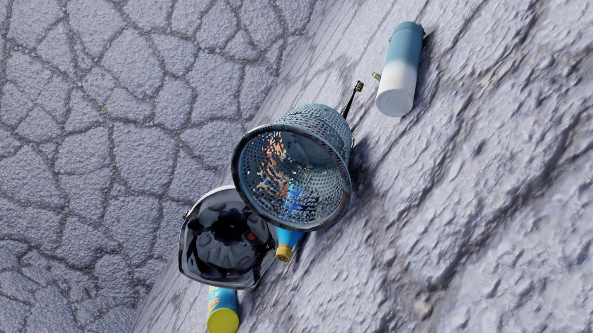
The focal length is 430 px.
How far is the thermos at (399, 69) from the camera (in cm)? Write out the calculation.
Opposite edges: (405, 21), (388, 116)
Real size across the view: about 17.7 cm
Apparent size = sqrt((405 - 388)^2 + (116 - 21)^2) = 97 px
Depth = focal length * real size / apparent size = 430 * 17.7 / 97 = 78.5 cm
